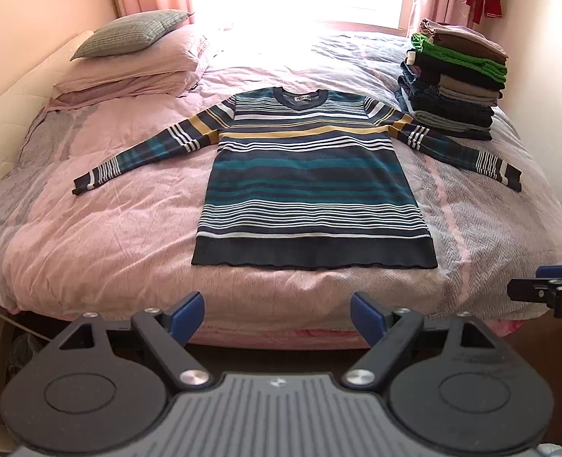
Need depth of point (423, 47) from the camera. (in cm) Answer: 60.8
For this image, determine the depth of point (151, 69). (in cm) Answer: 85.6
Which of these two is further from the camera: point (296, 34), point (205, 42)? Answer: point (296, 34)
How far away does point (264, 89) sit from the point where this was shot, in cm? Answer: 83.4
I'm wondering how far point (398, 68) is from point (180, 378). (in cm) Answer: 130.9
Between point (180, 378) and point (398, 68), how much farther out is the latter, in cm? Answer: 94.8
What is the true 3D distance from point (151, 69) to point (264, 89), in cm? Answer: 45.5
